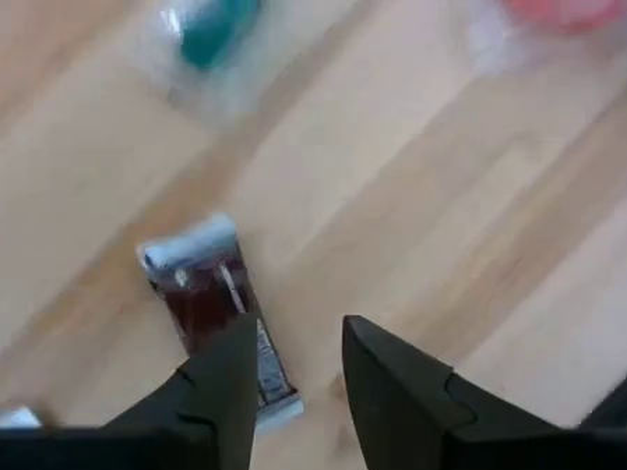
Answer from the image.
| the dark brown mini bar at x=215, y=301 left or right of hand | left |
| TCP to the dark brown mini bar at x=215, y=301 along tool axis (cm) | 3 |
